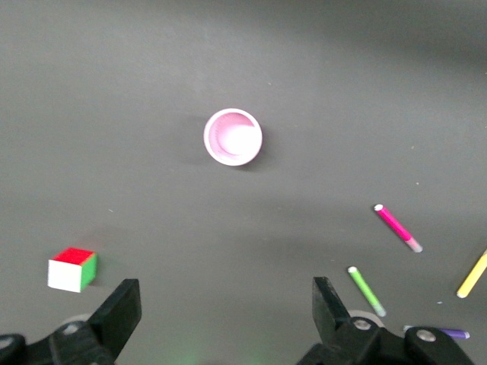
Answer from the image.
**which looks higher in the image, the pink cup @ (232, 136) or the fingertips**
In the image, the pink cup @ (232, 136) appears higher than the fingertips.

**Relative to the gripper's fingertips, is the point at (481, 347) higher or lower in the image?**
In the image, the point at (481, 347) appears lower than the gripper's fingertips.

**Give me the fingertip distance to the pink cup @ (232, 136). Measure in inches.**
My estimate: 16.2 in.

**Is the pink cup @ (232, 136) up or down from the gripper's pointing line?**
It's up in the gripper's frame.

